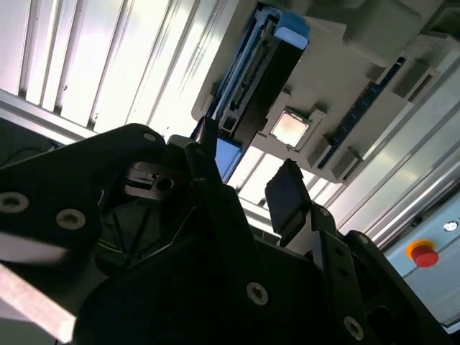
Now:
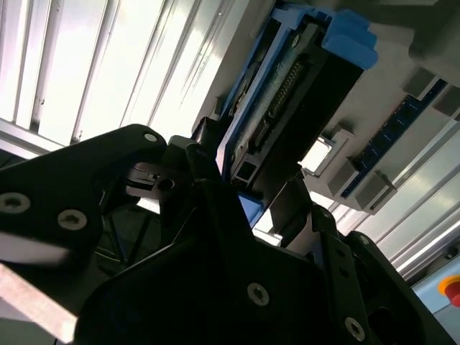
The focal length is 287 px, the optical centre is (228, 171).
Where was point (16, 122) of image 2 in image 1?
[42, 105]
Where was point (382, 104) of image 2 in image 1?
[350, 89]
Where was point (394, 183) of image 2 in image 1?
[364, 158]
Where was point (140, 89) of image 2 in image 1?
[148, 76]
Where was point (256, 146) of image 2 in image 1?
[236, 105]
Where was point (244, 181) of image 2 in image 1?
[228, 131]
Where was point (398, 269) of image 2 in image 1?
[373, 239]
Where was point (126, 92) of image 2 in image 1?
[136, 79]
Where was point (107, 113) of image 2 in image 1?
[120, 97]
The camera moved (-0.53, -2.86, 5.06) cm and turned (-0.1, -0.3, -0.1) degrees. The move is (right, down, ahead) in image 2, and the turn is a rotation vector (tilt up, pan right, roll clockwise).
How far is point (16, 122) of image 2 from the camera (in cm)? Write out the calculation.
In image 1: (42, 105)
Lens distortion: small
With the camera's turn undone = (42, 105) rotated by (0.1, 0.3, 0.1) degrees = (44, 104)
Shift in x = 44 - 16 = 28 px
Pixels from centre = 44 - 228 = -184 px
Depth = (focal length × move right - pixels from centre × move ahead) / shift = (287 × (-0.53) - (-184) × 5.06) / 28 = (-152.11 - (-931.04)) / 28 = 778.93 / 28 = 27.8 cm
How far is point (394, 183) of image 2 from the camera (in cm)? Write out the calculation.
In image 1: (364, 158)
Lens distortion: small
With the camera's turn undone = (364, 158) rotated by (0.1, 0.3, 0.1) degrees = (366, 158)
Shift in x = 366 - 394 = -28 px
Pixels from centre = 366 - 228 = 138 px
Depth = (focal length × move right - pixels from centre × move ahead) / shift = (287 × (-0.53) - 138 × 5.06) / (-28) = (-152.11 - 698.28) / (-28) = -850.39 / (-28) = 30.4 cm
